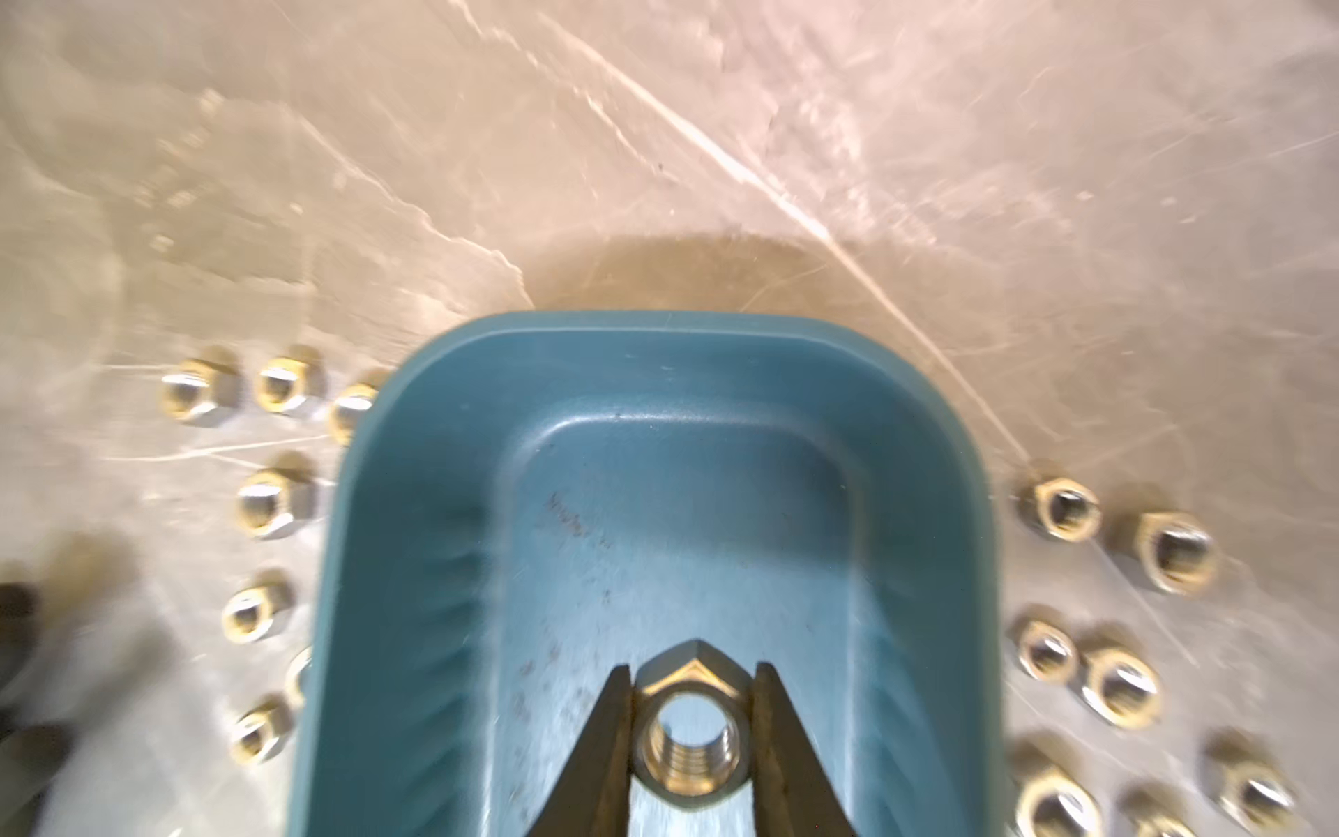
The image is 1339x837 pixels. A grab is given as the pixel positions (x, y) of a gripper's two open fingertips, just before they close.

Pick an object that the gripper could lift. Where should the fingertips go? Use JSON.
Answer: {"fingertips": [[205, 514], [360, 499]]}

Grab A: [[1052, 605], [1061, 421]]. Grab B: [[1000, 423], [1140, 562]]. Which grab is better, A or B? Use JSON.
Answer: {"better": "A", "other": "blocked"}

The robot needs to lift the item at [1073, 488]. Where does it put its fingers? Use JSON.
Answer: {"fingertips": [[1052, 450], [1056, 573]]}

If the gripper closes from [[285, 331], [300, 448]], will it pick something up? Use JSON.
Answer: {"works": true}

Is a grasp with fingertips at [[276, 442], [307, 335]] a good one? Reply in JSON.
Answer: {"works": true}

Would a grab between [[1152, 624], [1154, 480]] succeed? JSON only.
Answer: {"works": true}

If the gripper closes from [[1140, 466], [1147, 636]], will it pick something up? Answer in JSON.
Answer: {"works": true}

